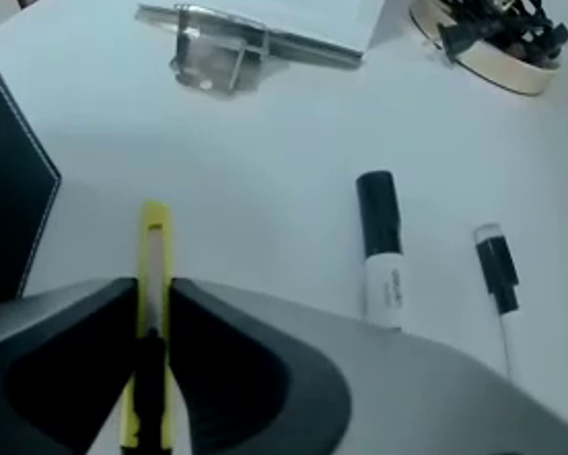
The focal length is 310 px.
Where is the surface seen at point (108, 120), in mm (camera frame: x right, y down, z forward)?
(-94, -56, 143)

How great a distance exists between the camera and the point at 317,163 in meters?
0.163

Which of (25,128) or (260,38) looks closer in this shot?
(25,128)

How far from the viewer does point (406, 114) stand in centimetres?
19.3

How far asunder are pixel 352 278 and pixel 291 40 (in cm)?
14.5

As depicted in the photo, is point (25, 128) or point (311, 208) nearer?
point (25, 128)

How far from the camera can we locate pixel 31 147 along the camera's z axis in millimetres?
90

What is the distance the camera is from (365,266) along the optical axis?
0.140 metres

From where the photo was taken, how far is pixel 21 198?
0.293 feet

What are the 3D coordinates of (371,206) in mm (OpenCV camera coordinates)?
(38, -8, 144)

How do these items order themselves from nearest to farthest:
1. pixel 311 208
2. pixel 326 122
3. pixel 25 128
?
1. pixel 25 128
2. pixel 311 208
3. pixel 326 122

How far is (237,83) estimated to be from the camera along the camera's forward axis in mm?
174

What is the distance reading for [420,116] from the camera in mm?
196

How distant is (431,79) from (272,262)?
0.589 feet

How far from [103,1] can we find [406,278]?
11.66 inches

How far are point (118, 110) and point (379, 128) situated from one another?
0.502 feet

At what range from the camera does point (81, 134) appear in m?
0.136
